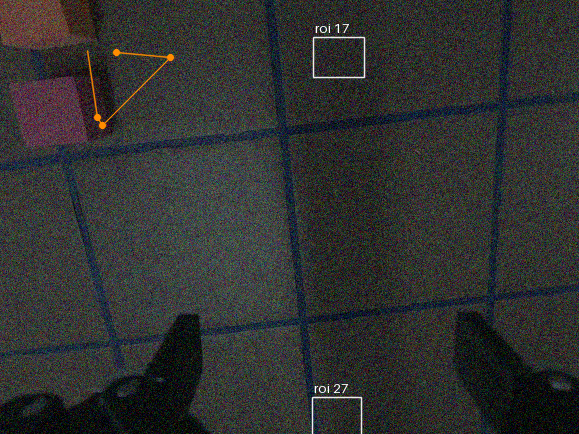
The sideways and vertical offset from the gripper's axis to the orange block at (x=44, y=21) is 9.5 inches left and 6.4 inches up.
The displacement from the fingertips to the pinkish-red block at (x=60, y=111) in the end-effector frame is 9.2 inches left, 3.3 inches up and 9.7 inches forward.
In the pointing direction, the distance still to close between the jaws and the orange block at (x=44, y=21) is 9.7 inches.
